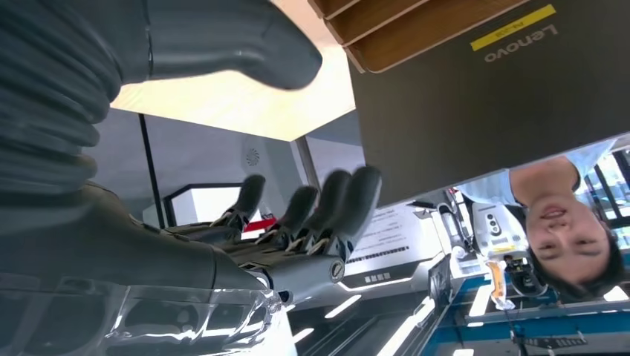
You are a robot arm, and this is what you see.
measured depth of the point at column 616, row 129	23.7cm
